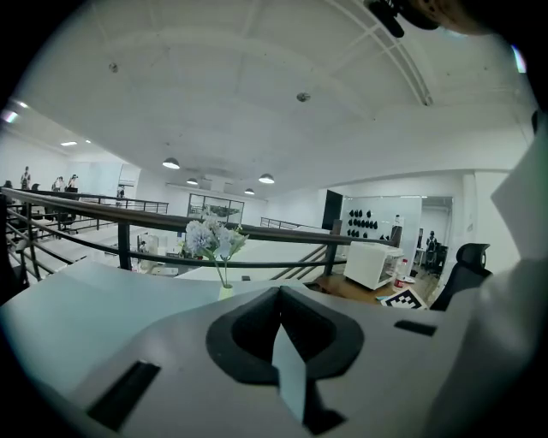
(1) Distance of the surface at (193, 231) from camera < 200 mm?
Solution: No.
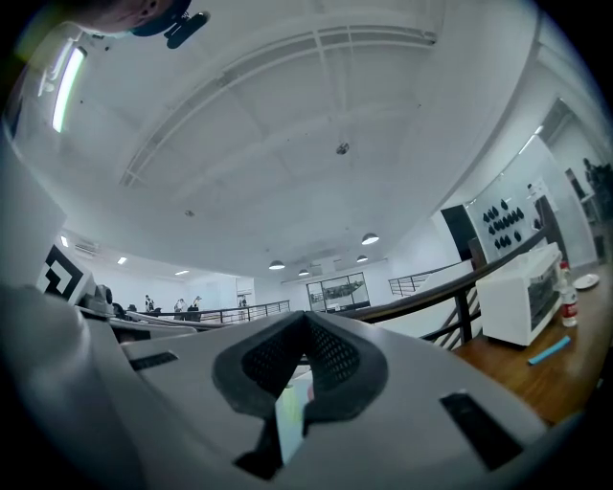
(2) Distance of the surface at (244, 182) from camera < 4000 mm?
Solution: Yes.
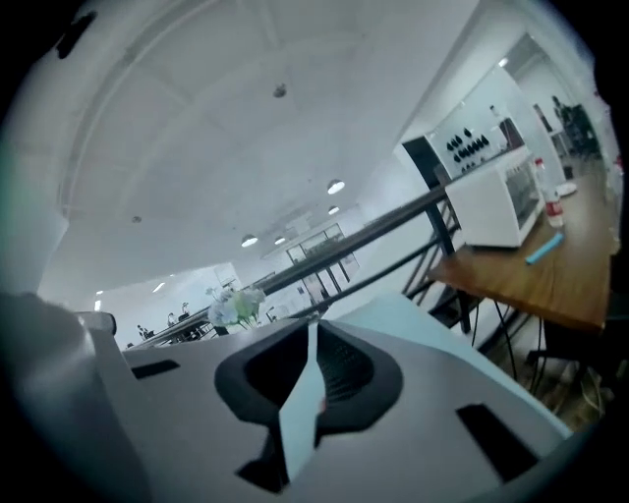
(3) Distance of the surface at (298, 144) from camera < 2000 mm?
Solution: No.
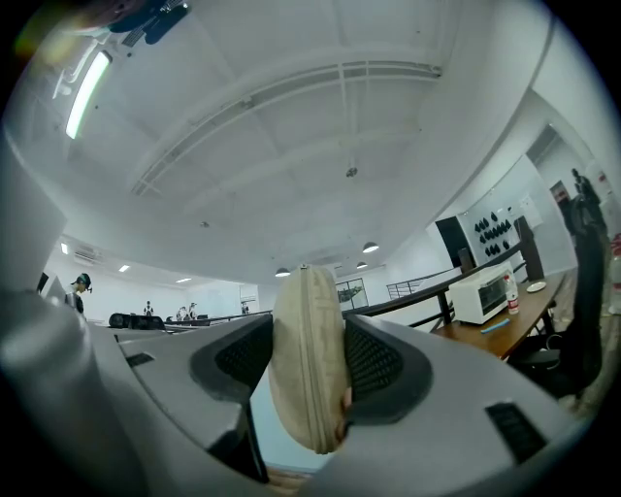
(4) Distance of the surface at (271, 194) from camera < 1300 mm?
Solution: No.
